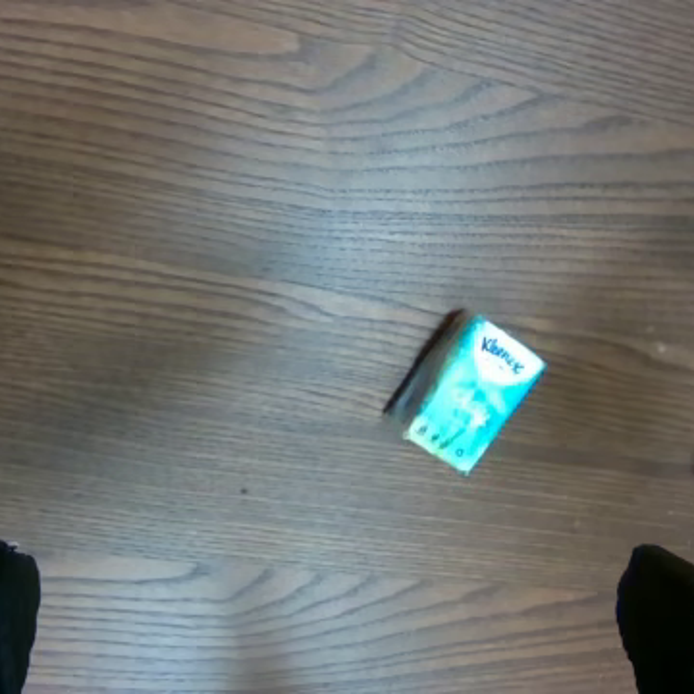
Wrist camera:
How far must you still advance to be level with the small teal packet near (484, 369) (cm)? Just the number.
21.6
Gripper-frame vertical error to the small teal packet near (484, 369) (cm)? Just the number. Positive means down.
8.0
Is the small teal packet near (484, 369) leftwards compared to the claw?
No.
